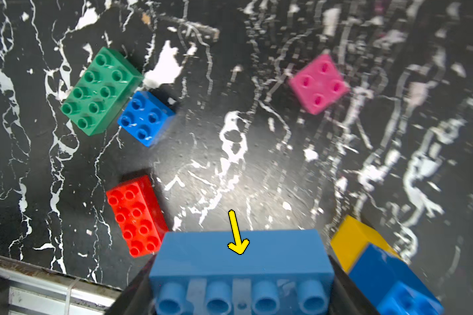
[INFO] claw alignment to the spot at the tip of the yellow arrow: Left 0.2 cm, up 2.1 cm
